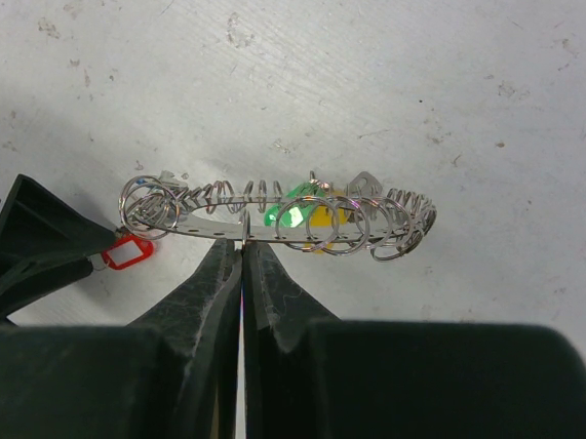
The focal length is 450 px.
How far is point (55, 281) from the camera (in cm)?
31.4
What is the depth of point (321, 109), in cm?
31.4
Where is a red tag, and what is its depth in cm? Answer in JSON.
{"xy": [130, 249], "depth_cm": 35.0}
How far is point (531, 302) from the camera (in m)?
0.301
